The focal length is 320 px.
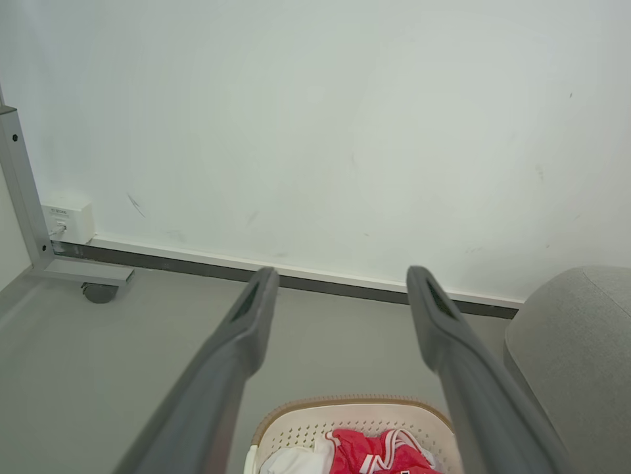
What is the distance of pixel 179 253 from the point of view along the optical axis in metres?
0.80

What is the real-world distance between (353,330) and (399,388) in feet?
0.57

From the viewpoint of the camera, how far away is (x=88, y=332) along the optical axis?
64.0 cm

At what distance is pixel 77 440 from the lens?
1.552ft

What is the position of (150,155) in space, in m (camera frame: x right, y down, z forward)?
(-0.347, -0.171, 0.700)

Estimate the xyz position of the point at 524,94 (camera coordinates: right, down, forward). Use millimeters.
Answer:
(420, -288, 624)

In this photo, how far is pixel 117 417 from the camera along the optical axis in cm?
51.3

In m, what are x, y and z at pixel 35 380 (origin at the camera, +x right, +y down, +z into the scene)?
(-0.478, 0.244, 0.540)

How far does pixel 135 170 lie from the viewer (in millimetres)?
716

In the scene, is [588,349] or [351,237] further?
[351,237]

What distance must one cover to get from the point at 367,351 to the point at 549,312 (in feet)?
1.24

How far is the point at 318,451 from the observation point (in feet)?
1.51

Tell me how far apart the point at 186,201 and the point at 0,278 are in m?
0.36

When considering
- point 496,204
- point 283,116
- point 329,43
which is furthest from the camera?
point 496,204

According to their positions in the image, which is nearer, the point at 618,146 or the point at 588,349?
the point at 588,349

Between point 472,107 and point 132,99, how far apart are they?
674 mm

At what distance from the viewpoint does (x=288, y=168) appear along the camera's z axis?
70.8 centimetres

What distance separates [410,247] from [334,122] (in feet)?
1.17

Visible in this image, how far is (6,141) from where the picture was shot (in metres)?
0.54

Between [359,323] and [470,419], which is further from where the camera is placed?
[359,323]

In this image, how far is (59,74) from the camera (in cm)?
62.6

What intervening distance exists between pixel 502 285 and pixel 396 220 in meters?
0.38

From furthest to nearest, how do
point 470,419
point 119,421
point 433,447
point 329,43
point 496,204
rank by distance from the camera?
point 496,204 > point 329,43 > point 119,421 > point 433,447 > point 470,419
